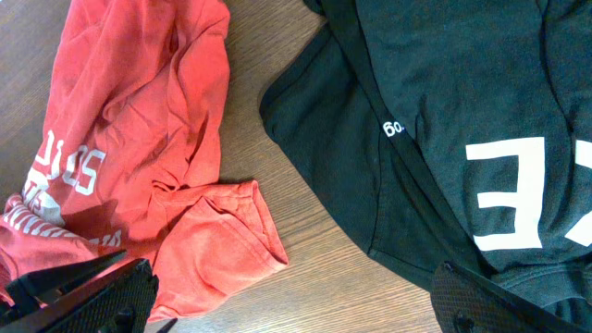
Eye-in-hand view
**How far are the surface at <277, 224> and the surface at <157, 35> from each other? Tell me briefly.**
The segment joining the surface at <277, 224> and the surface at <157, 35> has a length of 0.215m.

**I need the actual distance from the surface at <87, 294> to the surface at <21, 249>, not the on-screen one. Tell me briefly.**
The distance from the surface at <87, 294> to the surface at <21, 249> is 0.414m.

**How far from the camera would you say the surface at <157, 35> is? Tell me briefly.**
From the viewpoint of this photo, the surface at <157, 35> is 0.286m away.

